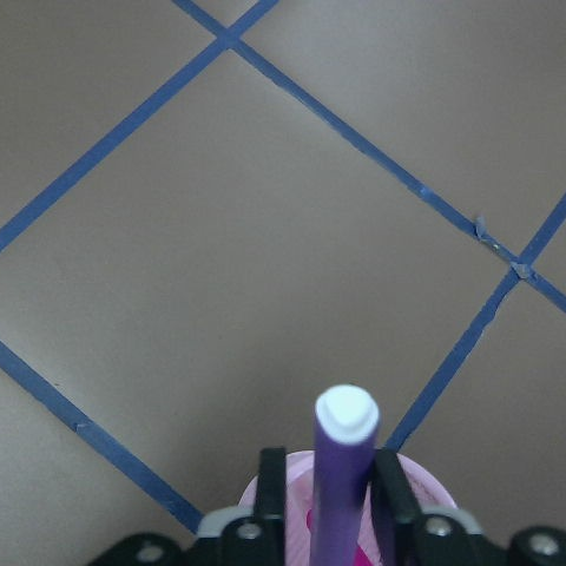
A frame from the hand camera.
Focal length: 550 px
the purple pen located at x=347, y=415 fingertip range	2.7 cm
